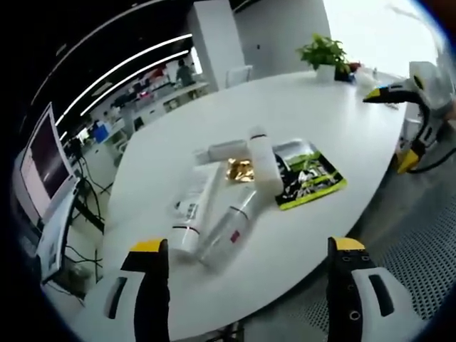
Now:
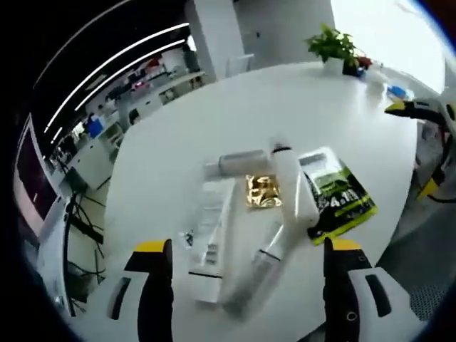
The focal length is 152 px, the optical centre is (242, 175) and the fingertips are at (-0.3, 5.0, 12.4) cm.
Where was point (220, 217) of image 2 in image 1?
[204, 187]
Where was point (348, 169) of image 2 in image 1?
[319, 152]
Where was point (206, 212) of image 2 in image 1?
[193, 183]
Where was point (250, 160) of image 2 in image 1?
[233, 147]
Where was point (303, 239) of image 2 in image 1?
[272, 204]
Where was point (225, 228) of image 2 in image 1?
[207, 197]
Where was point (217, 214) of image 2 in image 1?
[202, 184]
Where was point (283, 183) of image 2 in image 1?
[255, 161]
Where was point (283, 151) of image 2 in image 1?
[259, 137]
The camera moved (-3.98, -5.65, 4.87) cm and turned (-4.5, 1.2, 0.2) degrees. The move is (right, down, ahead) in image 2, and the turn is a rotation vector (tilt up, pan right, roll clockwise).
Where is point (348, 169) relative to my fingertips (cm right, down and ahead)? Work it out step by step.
Match in image 1: (319, 152)
Lens distortion: too large to triangulate
Depth by eye ≈ 21.5 cm
Right of the camera ≈ 18.1 cm
Down from the camera ≈ -1.1 cm
Offset = (right, down, depth) − fingertips = (18.1, -1.1, 21.5) − (-0.3, 5.0, 12.4) = (18.4, -6.1, 9.1) cm
Is that point where the fingertips would close? no
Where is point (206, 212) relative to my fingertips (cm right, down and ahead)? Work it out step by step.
Match in image 1: (193, 183)
Lens distortion: small
Without the rotation = (193, 183) rotated by (4.5, -1.2, -0.2) degrees = (190, 171)
Parallax in y = 171 − 212 = -41 px
Pixels from centre = 171 − 175 = -4 px
Depth = (focal length × move down − pixels from centre × move ahead) / parallax = (152 × (-5.65) − (-4) × 4.87) / (-41) = (-858.8 − (-19.48)) / (-41) = -839.32 / (-41) = 20.5 cm
Right of the camera ≈ -5.1 cm
Down from the camera ≈ 5.2 cm
Offset = (right, down, depth) − fingertips = (-5.1, 5.2, 20.5) − (-0.3, 5.0, 12.4) = (-4.8, 0.2, 8.1) cm
Is that point where the fingertips would close? no
